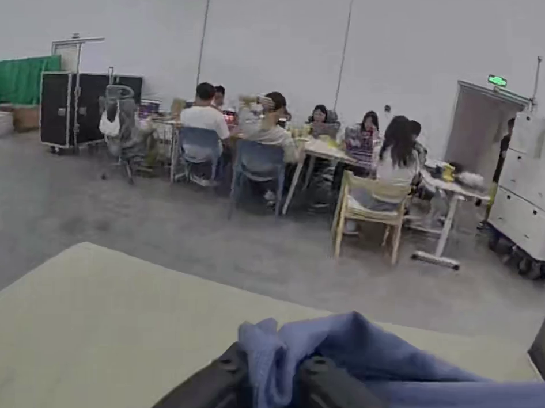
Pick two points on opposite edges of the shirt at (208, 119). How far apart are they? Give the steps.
Physical span: about 48.8 cm
Endpoints: (182, 110), (227, 126)
Apparent span = sqrt((227 - 182)^2 + (126 - 110)^2) = 48 px
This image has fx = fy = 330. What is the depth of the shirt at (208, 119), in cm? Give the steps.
Depth = focal length * physical span / apparent span = 330 * 48.8 / 48 = 335.5 cm
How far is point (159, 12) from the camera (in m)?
5.49
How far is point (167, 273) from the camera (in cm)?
123.8
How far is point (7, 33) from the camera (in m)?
6.26
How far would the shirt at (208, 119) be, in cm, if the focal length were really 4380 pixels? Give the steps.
Depth = focal length * physical span / apparent span = 4380 * 48.8 / 48 = 4453.0 cm
